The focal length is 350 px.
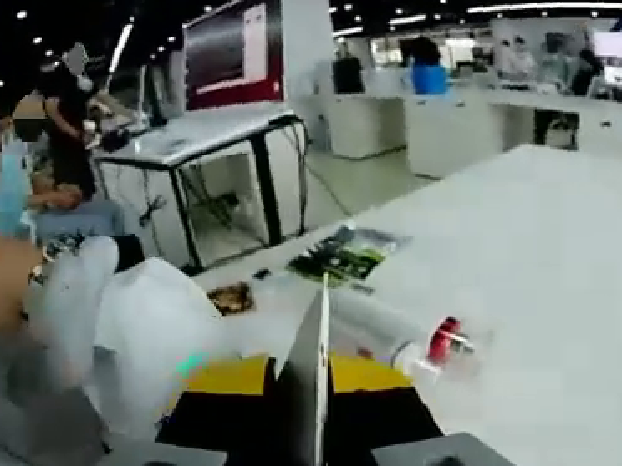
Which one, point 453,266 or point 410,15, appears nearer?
point 453,266

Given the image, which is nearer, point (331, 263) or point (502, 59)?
point (331, 263)

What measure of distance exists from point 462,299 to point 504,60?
19.843 feet

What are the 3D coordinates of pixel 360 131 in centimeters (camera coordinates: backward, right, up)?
(-366.0, 53.5, 108.8)

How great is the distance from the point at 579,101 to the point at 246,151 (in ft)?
8.85

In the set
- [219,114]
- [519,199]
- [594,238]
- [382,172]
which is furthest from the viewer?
[382,172]

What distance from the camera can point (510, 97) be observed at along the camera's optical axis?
245.8cm

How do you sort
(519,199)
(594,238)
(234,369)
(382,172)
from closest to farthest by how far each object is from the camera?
(234,369) → (594,238) → (519,199) → (382,172)

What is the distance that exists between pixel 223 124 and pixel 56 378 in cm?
52.5

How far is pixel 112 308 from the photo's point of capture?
0.11m

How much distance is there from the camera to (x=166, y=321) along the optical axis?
0.12m

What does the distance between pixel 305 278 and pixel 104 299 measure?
34.9cm

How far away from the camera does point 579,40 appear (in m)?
3.60

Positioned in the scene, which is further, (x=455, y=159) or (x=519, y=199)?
(x=455, y=159)

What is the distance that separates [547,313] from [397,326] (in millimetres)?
178

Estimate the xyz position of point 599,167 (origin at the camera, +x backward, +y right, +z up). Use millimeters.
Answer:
(-681, 753, 147)

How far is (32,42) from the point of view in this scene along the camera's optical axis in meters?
3.00

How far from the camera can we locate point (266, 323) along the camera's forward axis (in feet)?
1.22

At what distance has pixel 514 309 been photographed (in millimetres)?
329

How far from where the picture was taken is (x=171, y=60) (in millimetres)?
4210

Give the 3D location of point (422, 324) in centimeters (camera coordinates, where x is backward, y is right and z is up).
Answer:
(-29.0, 9.6, -8.1)

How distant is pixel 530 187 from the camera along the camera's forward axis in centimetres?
62.8

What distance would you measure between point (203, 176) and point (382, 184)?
4.994ft
